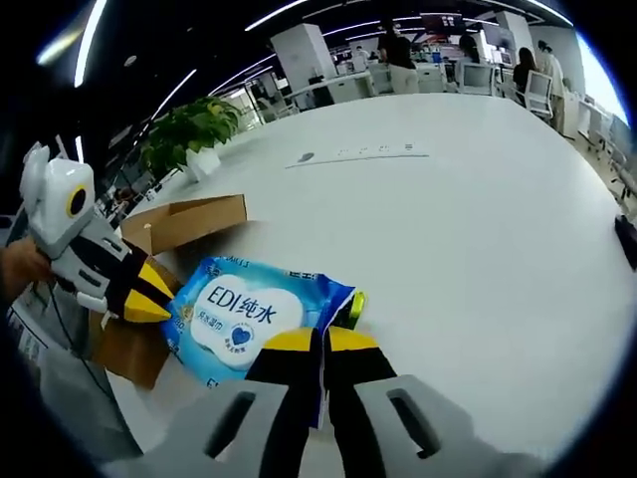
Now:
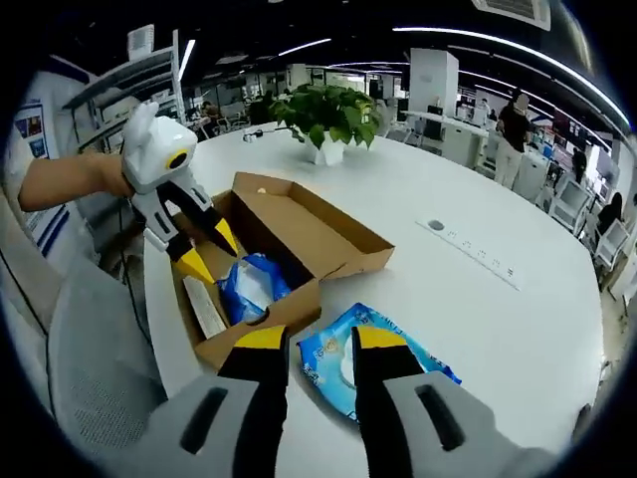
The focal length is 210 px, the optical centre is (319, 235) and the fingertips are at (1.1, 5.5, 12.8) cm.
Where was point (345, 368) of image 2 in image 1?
[194, 329]
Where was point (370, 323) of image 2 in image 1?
[221, 272]
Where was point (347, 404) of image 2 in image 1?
[206, 369]
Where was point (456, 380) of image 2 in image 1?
[338, 287]
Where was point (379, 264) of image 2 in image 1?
[239, 218]
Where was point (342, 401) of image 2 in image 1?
[201, 367]
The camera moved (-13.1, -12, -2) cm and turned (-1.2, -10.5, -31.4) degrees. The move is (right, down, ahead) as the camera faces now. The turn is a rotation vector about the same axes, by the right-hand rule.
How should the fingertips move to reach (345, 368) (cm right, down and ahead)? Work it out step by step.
In image 1: (194, 329)
Lens distortion: too large to triangulate
Depth by eye ≈ 18.4 cm
Right of the camera ≈ 2.7 cm
Down from the camera ≈ 13.8 cm
Offset = (right, down, depth) - fingertips = (2.7, 13.8, 18.4) - (1.1, 5.5, 12.8) = (1.6, 8.3, 5.6) cm
Is that point where the fingertips would close? no
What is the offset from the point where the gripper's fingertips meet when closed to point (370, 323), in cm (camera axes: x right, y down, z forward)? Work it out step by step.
In image 1: (221, 272)
Lens distortion: too large to triangulate
Depth by eye ≈ 23.2 cm
Right of the camera ≈ 6.1 cm
Down from the camera ≈ 10.6 cm
Offset = (right, down, depth) - fingertips = (6.1, 10.6, 23.2) - (1.1, 5.5, 12.8) = (5.0, 5.1, 10.4) cm
Is that point where the fingertips would close? no
